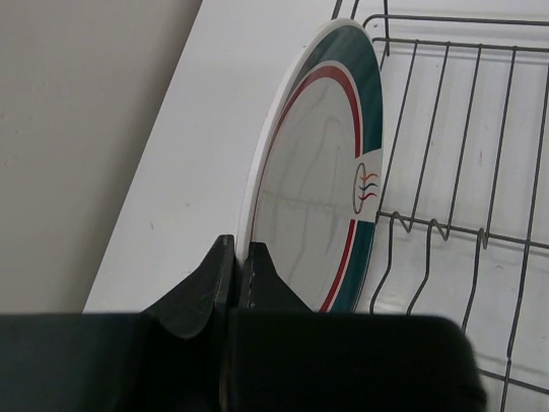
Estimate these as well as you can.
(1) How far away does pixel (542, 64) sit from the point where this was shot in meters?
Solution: 0.40
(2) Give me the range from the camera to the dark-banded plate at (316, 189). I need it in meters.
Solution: 0.22
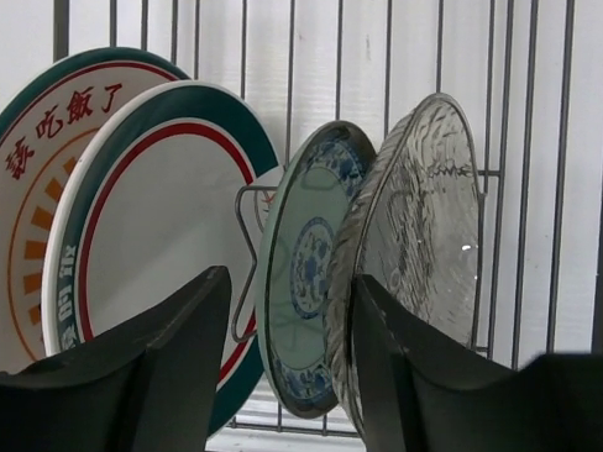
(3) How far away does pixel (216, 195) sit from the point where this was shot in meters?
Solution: 0.26
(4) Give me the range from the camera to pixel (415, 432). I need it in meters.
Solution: 0.06
